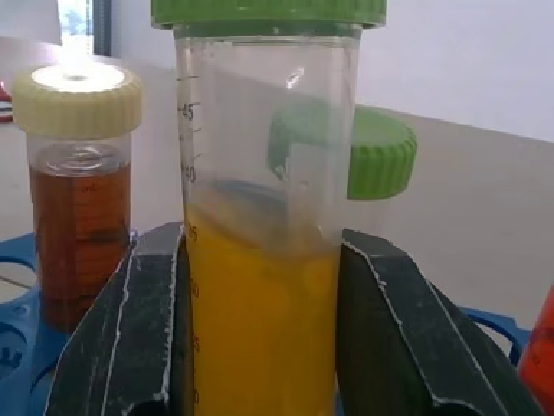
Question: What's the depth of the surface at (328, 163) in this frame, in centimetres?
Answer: I'd say 7.9 cm.

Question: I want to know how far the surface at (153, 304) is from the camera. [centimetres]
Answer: Estimated at 6.9 cm.

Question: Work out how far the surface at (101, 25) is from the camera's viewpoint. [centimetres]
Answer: 90.2 cm or so.

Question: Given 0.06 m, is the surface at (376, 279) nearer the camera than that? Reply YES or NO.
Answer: NO

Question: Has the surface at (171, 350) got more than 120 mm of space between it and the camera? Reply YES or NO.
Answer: NO

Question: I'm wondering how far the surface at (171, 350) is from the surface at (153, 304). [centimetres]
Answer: 0.9 cm or so.

